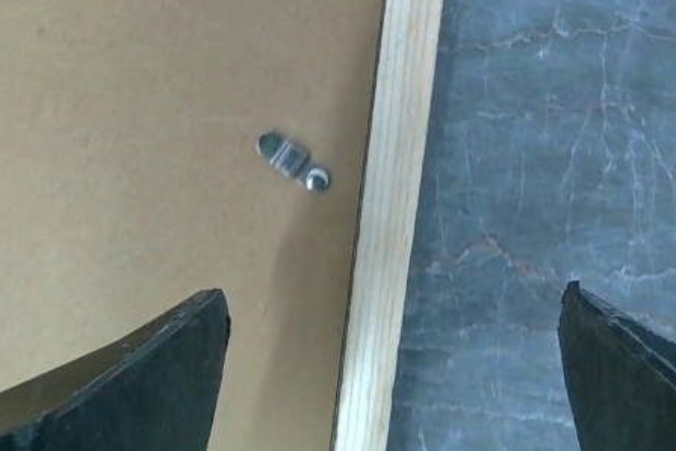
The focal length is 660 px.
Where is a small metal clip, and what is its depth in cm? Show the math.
Position in the image: (280, 150)
Edge pixels: (259, 138), (329, 185)
Span in pixels = √((329 - 259)² + (185 - 138)²) = 84 px
Real span ≈ 2.4 cm
Distance from the camera = focal length × real span / span in pixels = 660 × 2.4 / 84 = 18.9 cm
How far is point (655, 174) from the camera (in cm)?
20.4
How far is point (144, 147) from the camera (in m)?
0.185
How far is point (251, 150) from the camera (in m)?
0.189
